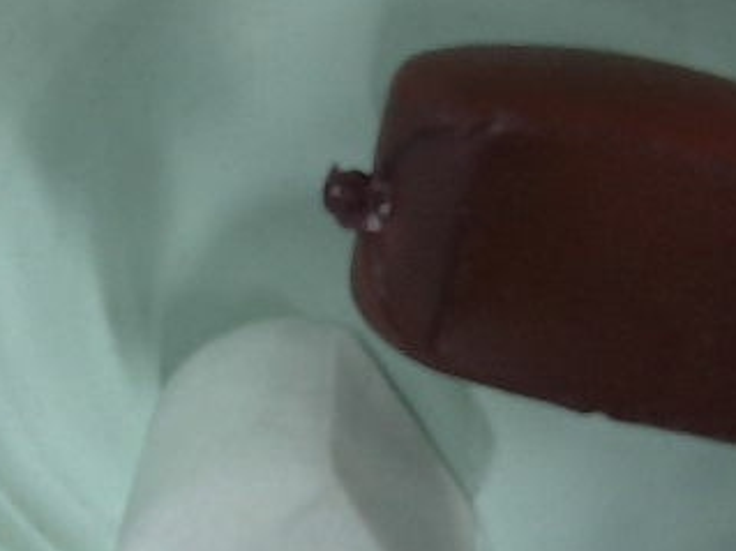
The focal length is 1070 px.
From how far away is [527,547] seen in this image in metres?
0.190

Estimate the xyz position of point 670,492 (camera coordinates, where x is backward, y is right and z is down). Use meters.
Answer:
(-0.183, 0.050, 0.036)

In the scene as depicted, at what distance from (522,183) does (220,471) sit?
0.055 metres

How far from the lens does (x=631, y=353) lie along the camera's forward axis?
0.113 metres

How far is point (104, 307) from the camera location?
0.534ft

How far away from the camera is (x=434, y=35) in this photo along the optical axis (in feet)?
0.463

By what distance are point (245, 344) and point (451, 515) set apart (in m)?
0.042

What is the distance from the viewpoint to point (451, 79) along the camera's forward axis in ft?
0.367

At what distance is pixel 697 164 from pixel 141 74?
7.4 centimetres

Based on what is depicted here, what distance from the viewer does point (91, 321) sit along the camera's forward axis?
16.4 centimetres

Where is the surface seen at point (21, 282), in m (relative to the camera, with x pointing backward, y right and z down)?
(-0.159, -0.052, 0.001)

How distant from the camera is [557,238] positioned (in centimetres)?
10.8

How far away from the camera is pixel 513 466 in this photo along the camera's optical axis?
180 mm

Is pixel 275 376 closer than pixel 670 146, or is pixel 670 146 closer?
pixel 670 146

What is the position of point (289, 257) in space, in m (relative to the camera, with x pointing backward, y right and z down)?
(-0.158, -0.012, -0.003)

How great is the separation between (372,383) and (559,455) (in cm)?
4.2

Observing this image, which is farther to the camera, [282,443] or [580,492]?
[580,492]

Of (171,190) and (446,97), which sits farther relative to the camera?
(171,190)

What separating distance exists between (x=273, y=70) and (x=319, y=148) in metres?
0.013

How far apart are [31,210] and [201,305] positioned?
2.9 centimetres

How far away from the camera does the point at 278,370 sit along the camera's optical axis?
0.144 metres

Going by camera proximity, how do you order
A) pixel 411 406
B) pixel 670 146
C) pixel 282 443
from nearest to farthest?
pixel 670 146, pixel 282 443, pixel 411 406

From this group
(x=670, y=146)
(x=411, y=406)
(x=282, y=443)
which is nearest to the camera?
(x=670, y=146)
